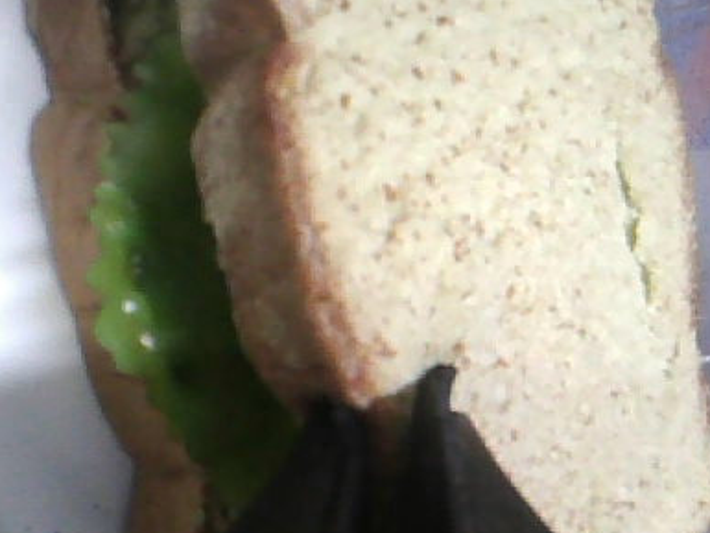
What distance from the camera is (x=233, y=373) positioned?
5.42 inches

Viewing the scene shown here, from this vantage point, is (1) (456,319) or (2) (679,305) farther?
(2) (679,305)

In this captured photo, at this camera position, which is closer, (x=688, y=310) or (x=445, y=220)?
(x=445, y=220)

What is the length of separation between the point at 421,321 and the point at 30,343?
61mm

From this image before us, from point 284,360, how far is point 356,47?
0.144 ft

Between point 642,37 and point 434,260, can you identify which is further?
point 642,37

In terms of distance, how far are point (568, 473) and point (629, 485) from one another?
0.056ft

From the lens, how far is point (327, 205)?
4.58 inches

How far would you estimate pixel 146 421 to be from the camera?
0.141 metres

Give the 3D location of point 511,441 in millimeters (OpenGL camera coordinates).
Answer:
(25, -28, -143)

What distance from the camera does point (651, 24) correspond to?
0.556ft

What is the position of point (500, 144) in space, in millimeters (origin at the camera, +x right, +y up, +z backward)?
(23, 20, -145)

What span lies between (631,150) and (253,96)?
8.1cm

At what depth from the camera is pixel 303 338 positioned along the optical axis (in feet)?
0.382

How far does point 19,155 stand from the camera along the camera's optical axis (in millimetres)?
144

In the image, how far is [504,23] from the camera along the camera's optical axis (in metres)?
0.141

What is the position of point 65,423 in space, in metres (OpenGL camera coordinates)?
(-0.045, -0.024, -0.144)

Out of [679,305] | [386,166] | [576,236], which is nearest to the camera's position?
[386,166]

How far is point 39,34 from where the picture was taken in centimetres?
14.4

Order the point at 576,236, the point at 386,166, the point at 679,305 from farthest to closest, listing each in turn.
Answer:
the point at 679,305 > the point at 576,236 > the point at 386,166

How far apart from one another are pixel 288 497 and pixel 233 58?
0.058 meters

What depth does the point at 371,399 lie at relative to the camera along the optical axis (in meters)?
0.118

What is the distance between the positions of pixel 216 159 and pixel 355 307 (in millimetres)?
26
